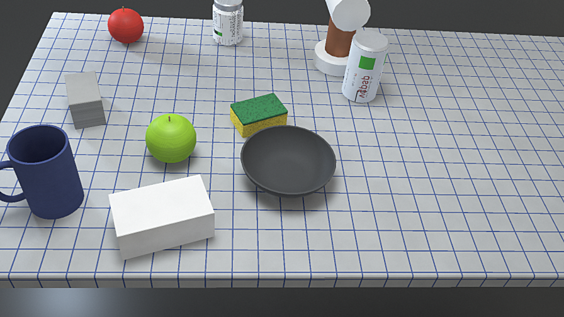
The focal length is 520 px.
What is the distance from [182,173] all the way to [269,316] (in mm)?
636

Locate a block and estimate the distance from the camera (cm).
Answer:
(84, 100), 82.9 cm

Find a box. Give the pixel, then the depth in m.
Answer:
[162, 216], 0.682 m

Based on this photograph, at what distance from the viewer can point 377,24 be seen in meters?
2.350

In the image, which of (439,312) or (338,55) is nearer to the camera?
(338,55)

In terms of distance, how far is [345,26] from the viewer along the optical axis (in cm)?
94.8

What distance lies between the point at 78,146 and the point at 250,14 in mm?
1616

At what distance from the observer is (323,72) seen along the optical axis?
3.365 feet

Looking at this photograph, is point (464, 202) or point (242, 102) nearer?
point (464, 202)

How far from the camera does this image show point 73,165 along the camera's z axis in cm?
70.9

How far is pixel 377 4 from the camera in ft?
8.139

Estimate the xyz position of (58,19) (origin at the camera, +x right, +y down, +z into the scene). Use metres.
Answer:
(-0.467, -0.290, 1.078)

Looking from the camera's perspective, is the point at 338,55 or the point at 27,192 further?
the point at 338,55

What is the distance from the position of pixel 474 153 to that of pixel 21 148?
0.720m

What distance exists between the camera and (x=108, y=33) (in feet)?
3.475

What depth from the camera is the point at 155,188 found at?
71.5 centimetres

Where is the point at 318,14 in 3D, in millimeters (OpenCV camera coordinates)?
(166, -663, 2366)

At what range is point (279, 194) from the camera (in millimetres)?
751

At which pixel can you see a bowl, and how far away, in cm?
(287, 161), 84.5 cm

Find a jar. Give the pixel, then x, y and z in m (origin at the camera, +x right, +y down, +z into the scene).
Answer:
[228,21], at (-0.106, -0.270, 1.018)

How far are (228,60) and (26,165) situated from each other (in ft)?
1.586
